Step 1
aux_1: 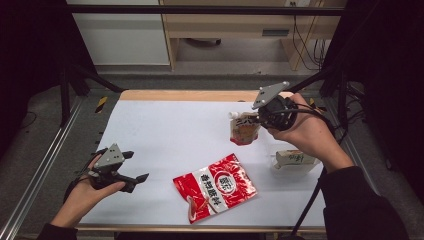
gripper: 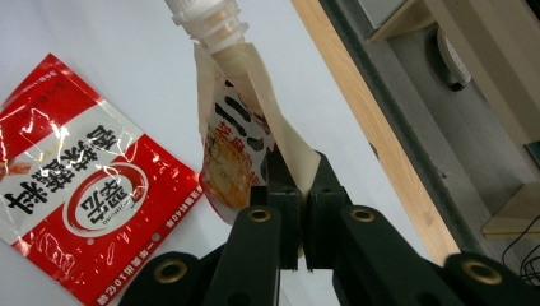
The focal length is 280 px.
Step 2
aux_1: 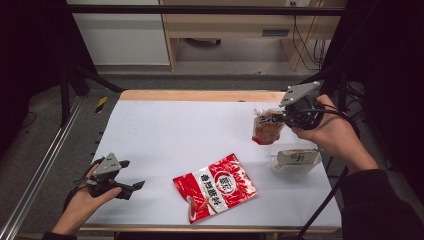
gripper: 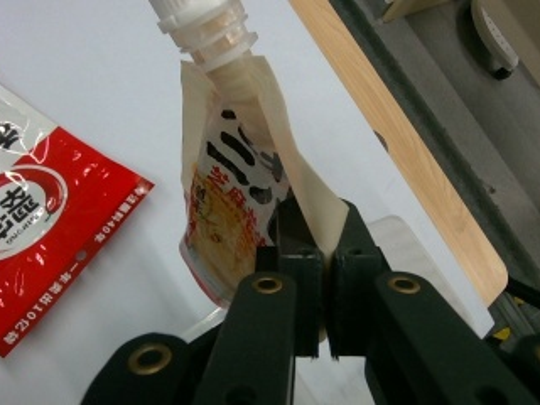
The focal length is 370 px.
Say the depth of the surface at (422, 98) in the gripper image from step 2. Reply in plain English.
That's 1.430 m.

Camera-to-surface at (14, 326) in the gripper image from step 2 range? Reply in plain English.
It's 0.253 m away.

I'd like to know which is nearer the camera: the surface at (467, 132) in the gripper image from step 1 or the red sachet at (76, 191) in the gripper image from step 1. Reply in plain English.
The red sachet at (76, 191) in the gripper image from step 1 is closest.

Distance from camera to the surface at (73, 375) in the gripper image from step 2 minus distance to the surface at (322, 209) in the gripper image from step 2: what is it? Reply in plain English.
Roughly 0.180 m farther from the camera.

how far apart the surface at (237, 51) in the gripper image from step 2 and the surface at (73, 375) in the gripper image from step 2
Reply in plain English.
Estimated: 0.282 m.

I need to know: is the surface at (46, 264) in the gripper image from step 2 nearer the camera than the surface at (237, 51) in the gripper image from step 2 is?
No.

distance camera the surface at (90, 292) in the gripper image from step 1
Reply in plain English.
The depth is 0.248 m.

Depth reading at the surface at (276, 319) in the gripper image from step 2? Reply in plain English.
It's 0.061 m away.

